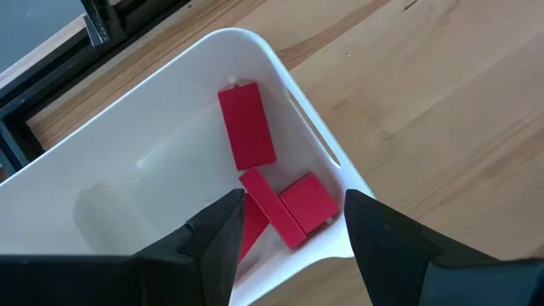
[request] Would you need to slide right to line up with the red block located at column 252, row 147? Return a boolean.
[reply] false
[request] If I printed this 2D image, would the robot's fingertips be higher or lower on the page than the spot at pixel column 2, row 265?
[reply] In the 2D image, the robot's fingertips appear higher than the spot at pixel column 2, row 265.
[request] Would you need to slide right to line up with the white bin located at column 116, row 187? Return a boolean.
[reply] false
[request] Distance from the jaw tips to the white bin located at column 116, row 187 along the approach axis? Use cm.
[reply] 10.5 centimeters forward.
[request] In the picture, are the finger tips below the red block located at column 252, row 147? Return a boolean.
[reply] True.
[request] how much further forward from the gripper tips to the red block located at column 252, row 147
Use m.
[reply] 0.100 meters in the pointing direction.
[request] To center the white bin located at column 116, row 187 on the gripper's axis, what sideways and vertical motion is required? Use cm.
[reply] It's 14.0 centimeters left and 4.6 centimeters down.
